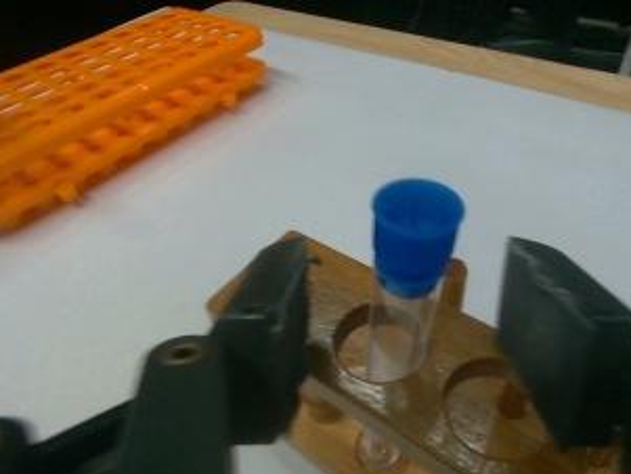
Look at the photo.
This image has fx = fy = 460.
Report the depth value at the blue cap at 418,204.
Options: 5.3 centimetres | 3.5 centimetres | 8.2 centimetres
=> 8.2 centimetres
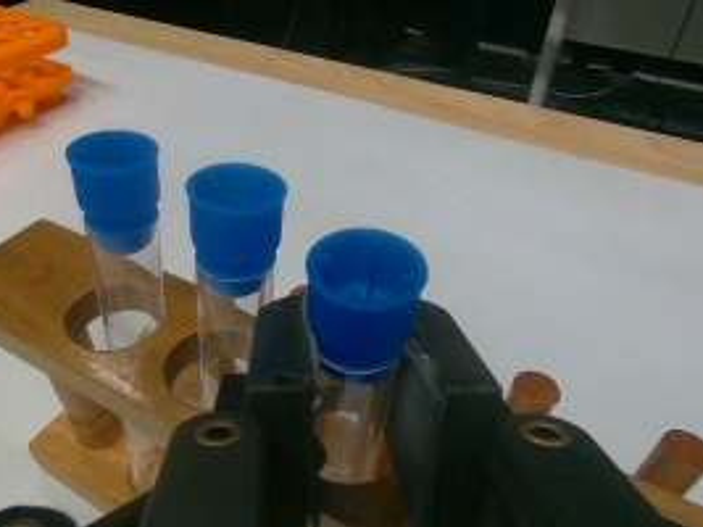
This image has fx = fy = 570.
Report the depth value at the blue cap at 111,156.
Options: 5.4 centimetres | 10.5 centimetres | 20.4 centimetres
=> 10.5 centimetres
